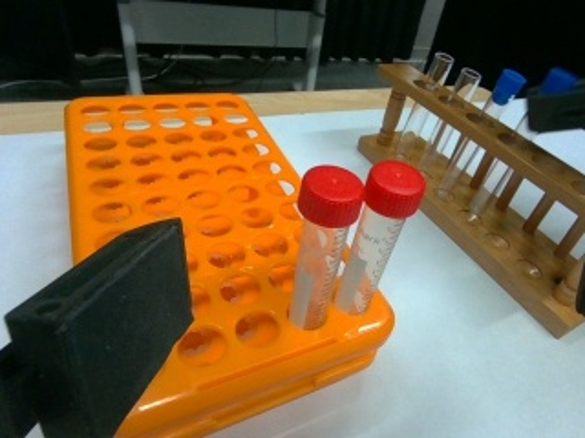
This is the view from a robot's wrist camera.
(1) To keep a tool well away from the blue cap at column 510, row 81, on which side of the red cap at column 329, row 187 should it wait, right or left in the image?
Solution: left
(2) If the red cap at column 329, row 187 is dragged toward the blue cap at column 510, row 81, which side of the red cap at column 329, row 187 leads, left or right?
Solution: right
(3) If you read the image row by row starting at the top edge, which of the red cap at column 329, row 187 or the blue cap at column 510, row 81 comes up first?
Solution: the blue cap
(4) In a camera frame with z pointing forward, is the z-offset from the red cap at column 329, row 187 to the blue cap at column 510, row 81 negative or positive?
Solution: positive
